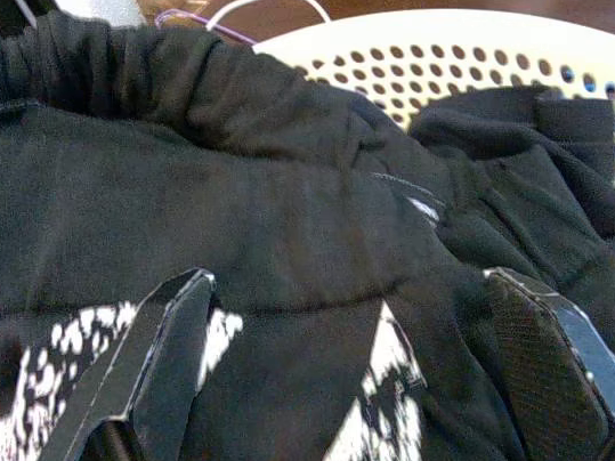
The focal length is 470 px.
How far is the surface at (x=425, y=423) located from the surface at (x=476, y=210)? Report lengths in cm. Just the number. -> 7.8
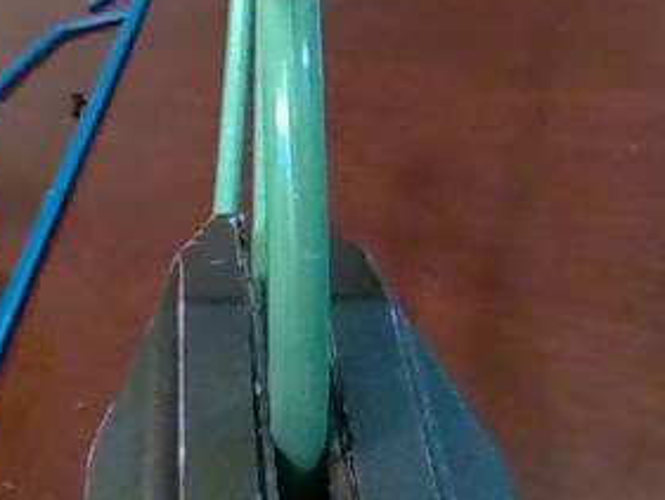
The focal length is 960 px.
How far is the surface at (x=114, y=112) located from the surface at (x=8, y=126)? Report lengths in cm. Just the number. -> 5.5
